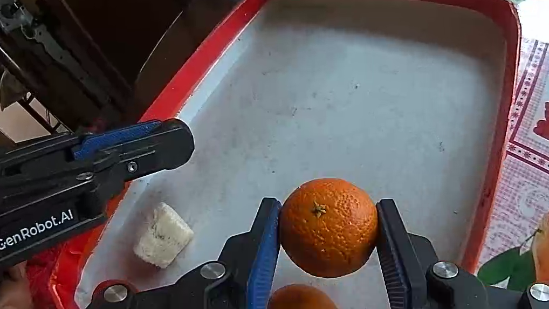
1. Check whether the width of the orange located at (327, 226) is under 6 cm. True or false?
true
